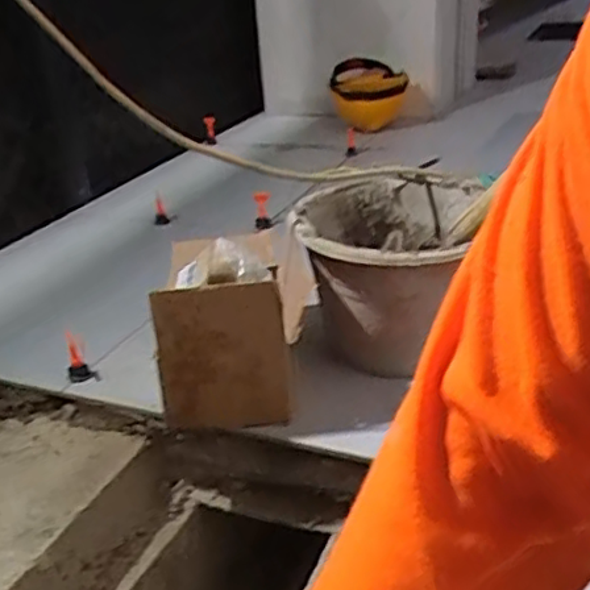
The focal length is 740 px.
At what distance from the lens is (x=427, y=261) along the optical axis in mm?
852

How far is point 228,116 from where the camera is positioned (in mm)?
2378

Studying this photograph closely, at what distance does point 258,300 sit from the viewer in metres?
0.814

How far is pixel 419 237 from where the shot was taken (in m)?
1.093

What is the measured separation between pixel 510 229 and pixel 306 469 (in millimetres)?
664

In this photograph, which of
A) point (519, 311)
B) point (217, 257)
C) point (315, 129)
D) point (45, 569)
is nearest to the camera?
point (519, 311)

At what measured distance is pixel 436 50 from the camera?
2.201 metres

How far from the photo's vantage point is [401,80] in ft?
7.047

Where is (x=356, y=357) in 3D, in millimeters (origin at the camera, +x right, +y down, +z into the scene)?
(85, 87, 1031)

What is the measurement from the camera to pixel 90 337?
4.888ft

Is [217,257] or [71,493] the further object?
[217,257]

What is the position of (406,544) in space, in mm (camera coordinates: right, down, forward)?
(42, 93, 275)

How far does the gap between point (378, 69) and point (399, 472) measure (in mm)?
2082

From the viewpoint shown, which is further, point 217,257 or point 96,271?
point 96,271

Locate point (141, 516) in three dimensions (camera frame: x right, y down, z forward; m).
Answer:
(-0.198, 0.286, 0.946)

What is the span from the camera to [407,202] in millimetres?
1089

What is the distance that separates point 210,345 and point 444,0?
169.1cm

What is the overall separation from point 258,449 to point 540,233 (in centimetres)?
67.8

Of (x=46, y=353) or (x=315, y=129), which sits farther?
(x=315, y=129)

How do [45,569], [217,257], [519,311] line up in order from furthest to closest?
[217,257] > [45,569] > [519,311]

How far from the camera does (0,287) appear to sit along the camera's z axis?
138.9 centimetres

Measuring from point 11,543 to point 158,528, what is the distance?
0.211m

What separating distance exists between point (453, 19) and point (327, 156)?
72.4cm
